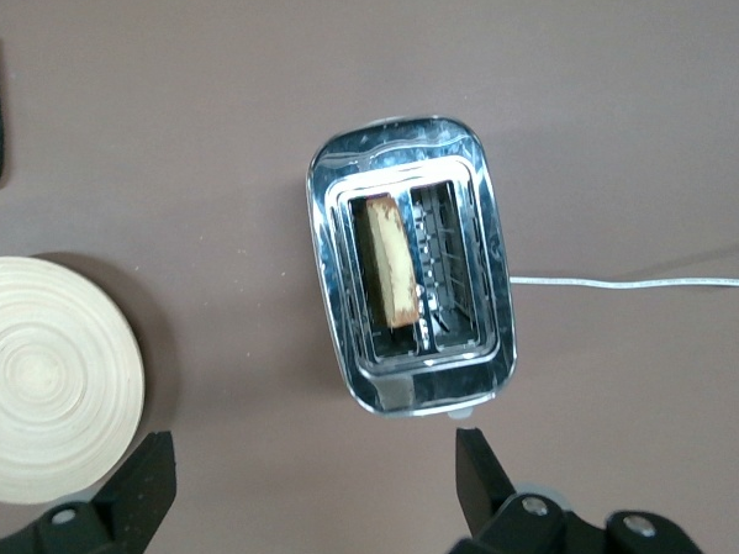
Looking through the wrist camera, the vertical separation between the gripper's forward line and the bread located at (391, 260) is 1.5 inches up.
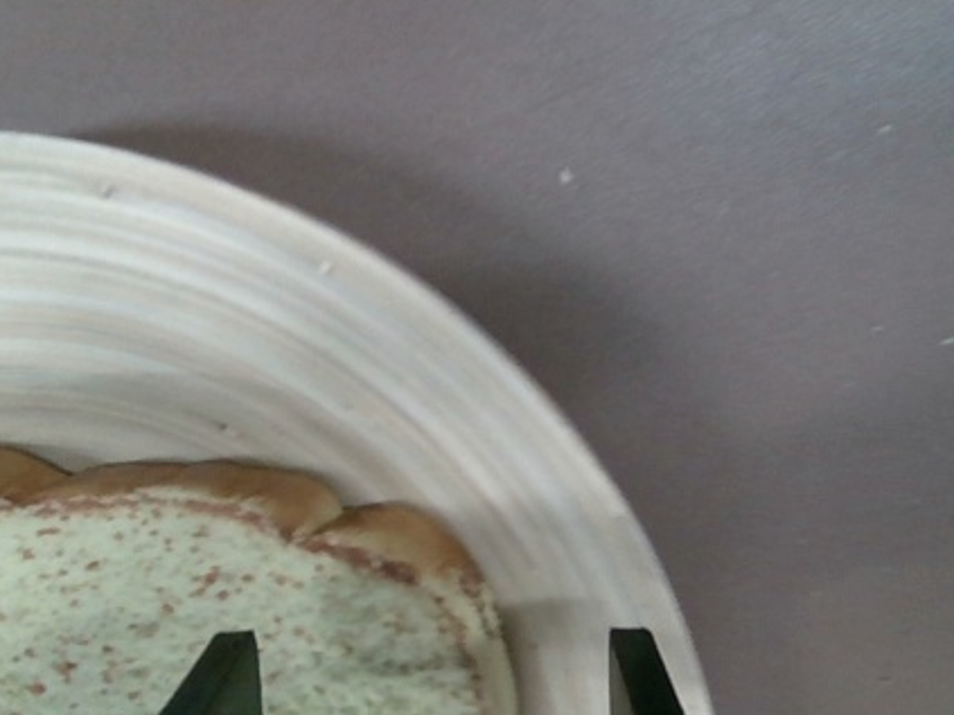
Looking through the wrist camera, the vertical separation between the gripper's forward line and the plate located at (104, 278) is 2.9 inches up.
